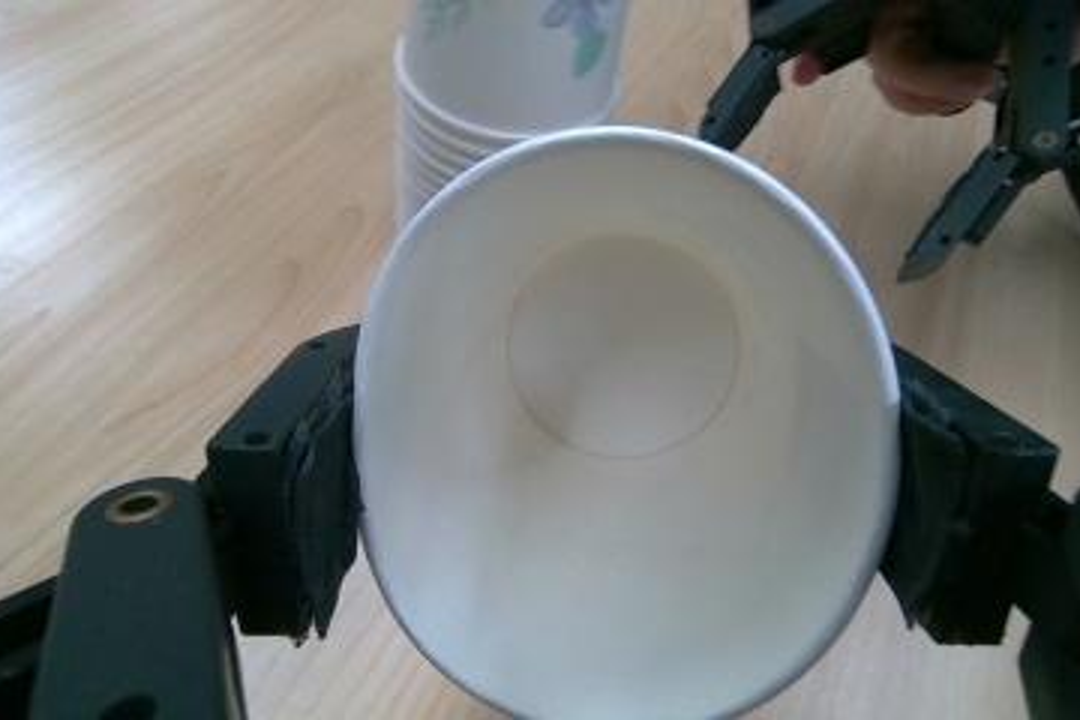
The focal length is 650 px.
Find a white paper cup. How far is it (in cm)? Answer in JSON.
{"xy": [625, 403], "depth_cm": 11.5}
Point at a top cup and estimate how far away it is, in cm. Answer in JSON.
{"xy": [508, 61], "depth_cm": 17.6}
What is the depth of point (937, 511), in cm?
7.4
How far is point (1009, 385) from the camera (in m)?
0.304
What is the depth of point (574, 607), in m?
0.092
